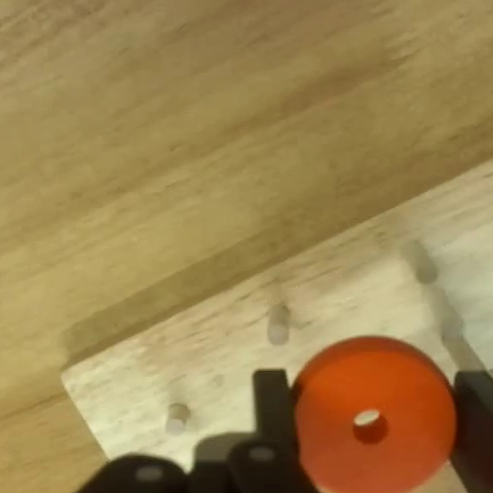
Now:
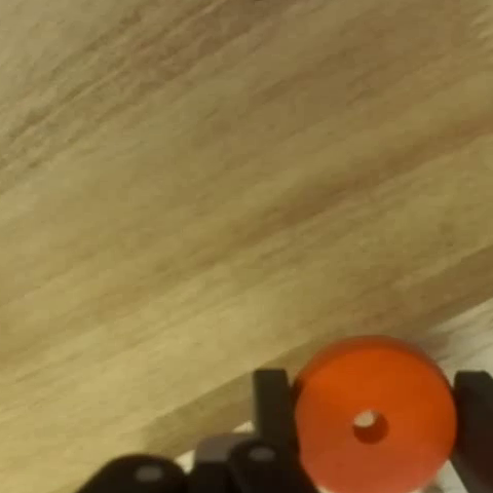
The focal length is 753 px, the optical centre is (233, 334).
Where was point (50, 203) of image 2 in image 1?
out of view
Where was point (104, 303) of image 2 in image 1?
[25, 226]
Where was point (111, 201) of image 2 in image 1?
[31, 130]
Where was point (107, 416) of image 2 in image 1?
[28, 331]
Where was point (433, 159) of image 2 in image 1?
[323, 101]
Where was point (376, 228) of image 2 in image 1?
[271, 163]
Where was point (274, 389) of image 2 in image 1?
on the gripper
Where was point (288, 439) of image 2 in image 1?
on the gripper
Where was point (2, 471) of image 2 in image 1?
out of view
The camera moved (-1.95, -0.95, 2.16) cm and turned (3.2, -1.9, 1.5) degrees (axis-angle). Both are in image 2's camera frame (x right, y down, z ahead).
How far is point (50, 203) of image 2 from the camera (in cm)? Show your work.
Match in image 1: out of view, so can't triangulate
Depth ≈ 19.9 cm
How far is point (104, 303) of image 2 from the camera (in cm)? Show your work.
Match in image 1: (25, 226)
Lens distortion: small
Corrected for the turn = (25, 226) rotated by (-3.2, 1.9, -1.5) degrees = (51, 274)
Disparity in x = 51 − 104 = -53 px
Pixels from centre = 51 − 233 = -182 px
Depth = (focal length × move right − pixels from centre × move ahead) ÷ disparity = (753 × (-1.95) − (-182) × 2.16) ÷ (-53) = (-1468.35 − (-393.12)) ÷ (-53) = -1075.23 ÷ (-53) = 20.3 cm
